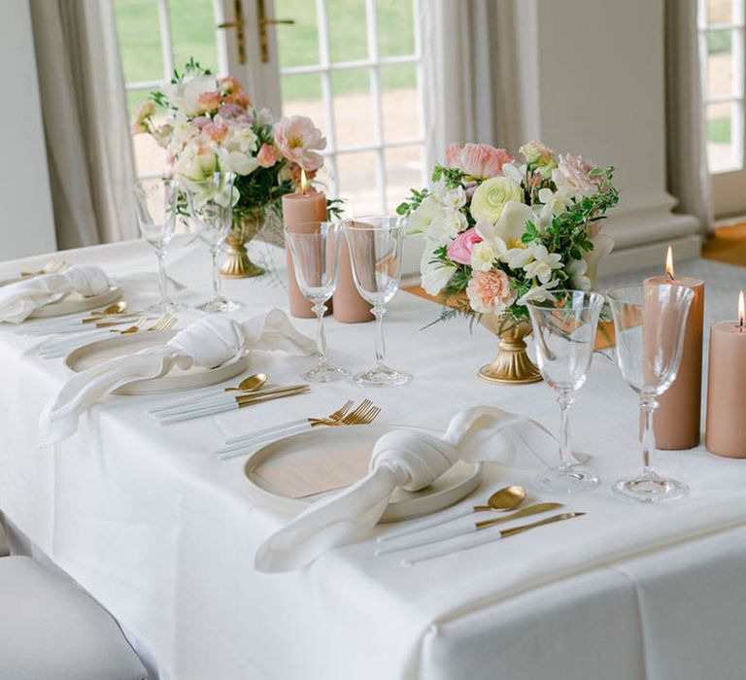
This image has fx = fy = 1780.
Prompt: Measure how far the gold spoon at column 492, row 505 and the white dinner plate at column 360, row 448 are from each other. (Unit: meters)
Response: 0.24

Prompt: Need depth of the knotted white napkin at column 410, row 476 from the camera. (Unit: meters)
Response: 1.81

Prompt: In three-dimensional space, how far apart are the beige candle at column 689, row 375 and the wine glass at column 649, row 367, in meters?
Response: 0.14

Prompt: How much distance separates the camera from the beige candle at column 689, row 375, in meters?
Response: 1.94

